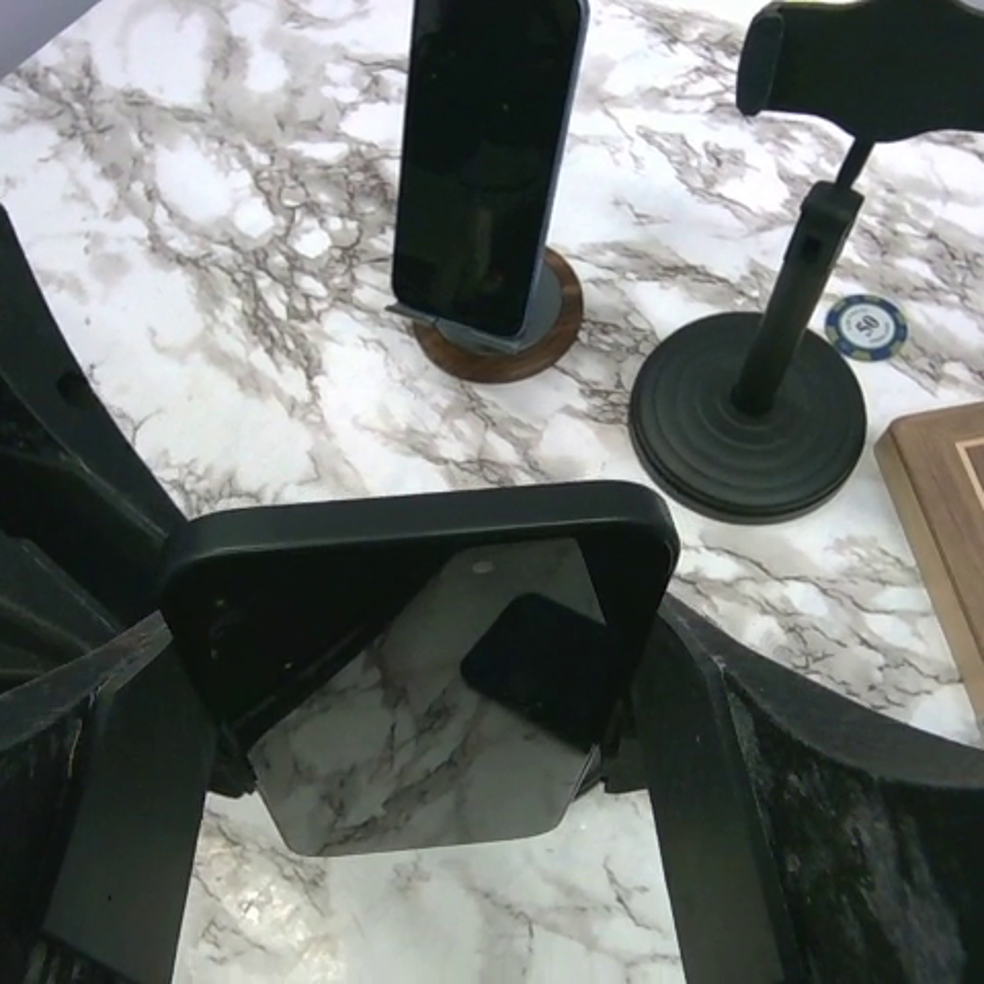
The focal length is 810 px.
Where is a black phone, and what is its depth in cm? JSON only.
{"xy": [415, 661], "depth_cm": 12.4}
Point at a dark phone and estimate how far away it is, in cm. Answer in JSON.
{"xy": [493, 62], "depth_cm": 31.6}
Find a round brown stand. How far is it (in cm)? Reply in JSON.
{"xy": [480, 367], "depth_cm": 42.4}
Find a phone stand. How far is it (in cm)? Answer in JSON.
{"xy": [749, 408], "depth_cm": 38.0}
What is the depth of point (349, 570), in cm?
10.5
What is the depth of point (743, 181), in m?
0.460
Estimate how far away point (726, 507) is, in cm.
37.4
